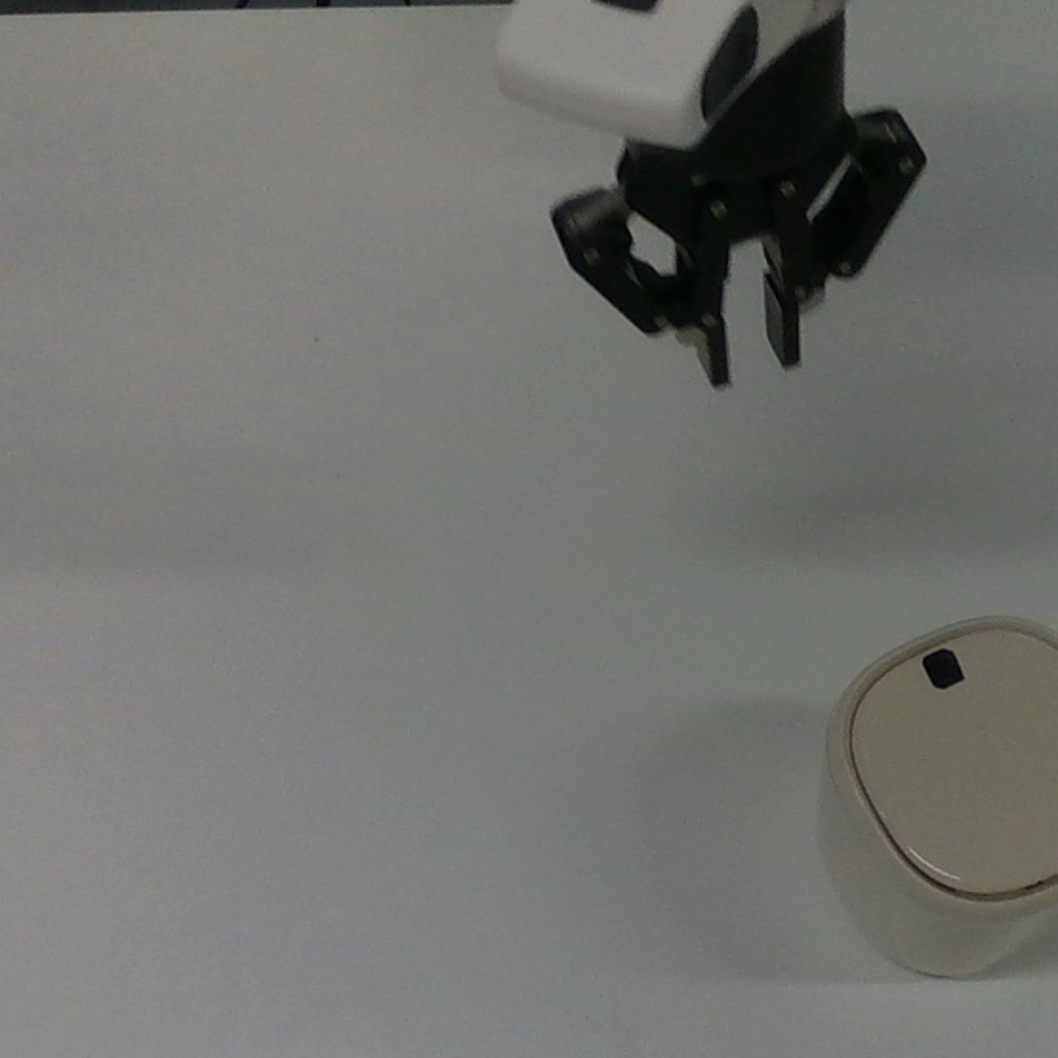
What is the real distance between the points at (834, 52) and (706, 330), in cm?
13.6
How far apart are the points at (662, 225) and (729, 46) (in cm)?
12.4
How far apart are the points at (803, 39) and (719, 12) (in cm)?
6.3
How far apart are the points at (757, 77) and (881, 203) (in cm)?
10.8
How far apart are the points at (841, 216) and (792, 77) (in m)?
0.120
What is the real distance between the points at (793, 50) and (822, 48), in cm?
1.3
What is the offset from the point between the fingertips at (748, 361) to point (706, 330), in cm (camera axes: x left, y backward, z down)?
1.7, 3.4, -0.6
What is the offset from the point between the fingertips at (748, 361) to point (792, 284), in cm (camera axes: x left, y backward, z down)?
-1.5, 4.5, -2.1
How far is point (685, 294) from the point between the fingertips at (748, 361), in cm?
5.7
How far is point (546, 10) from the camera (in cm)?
47.4
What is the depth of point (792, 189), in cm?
58.5
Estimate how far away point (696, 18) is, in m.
0.464
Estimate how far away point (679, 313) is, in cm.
63.4
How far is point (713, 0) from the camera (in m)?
0.466
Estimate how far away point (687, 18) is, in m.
0.465
